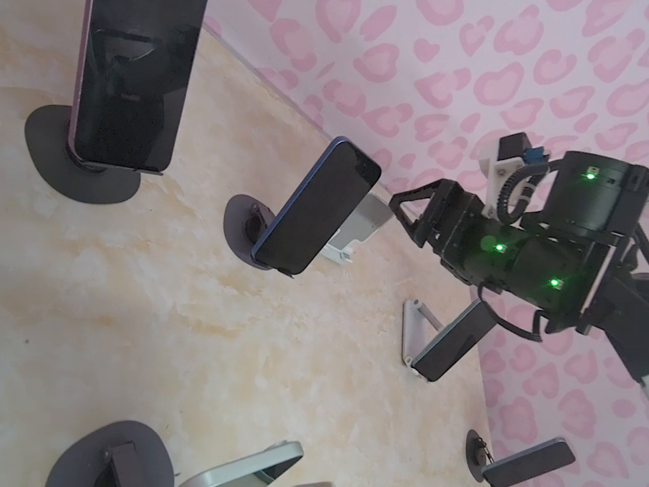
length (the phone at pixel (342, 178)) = 0.144 m
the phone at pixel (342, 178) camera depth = 0.380 m
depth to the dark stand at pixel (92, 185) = 0.330 m
